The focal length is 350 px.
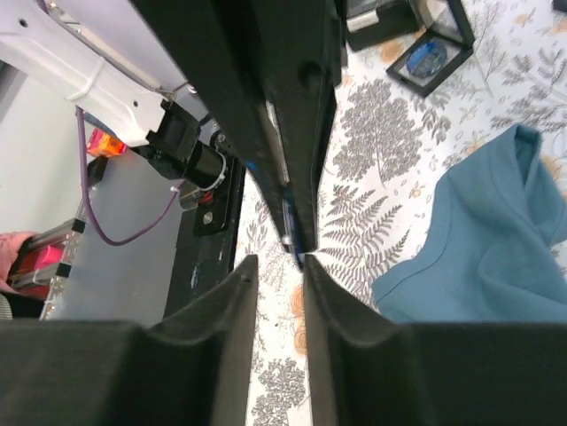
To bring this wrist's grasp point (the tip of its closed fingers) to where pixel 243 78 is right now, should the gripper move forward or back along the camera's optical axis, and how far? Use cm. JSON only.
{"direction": "back", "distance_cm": 3.5}

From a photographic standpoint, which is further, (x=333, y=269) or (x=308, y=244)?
(x=333, y=269)

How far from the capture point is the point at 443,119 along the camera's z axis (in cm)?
36.0

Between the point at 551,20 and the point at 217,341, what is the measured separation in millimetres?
435

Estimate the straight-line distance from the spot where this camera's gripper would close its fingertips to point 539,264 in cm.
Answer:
20.1

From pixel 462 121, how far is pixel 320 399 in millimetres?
342

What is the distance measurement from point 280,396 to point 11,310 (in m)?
0.863

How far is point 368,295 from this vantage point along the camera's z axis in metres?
0.334

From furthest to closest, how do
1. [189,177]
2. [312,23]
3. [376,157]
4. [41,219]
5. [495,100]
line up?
[41,219] → [189,177] → [376,157] → [495,100] → [312,23]

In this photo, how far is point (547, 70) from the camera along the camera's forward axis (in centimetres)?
31.6

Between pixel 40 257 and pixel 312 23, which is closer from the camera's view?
pixel 312 23

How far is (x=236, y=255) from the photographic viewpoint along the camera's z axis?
463 mm

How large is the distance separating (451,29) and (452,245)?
0.813 feet

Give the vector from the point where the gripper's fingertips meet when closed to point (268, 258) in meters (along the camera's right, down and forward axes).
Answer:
(-0.017, 0.032, 0.278)

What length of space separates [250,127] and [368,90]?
1.178ft

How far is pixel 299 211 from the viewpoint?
0.487 feet

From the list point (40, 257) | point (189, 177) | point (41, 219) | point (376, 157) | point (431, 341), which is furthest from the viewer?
point (41, 219)

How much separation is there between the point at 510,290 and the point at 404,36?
0.345 metres

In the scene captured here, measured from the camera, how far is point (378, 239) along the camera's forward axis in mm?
350

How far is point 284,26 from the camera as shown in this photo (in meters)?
0.101

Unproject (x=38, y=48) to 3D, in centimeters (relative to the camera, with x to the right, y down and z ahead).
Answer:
(-23.3, -16.0, 32.7)

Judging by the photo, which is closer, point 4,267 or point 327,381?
point 327,381

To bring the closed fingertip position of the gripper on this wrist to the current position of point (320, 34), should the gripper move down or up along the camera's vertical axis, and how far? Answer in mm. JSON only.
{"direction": "up", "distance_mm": 73}

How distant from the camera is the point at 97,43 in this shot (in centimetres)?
70.4

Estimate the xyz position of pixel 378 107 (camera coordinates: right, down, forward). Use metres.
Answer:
(0.114, -0.131, 0.418)

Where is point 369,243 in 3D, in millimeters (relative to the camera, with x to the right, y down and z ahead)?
(88, 27, 355)

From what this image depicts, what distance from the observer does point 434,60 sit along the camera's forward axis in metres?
0.381
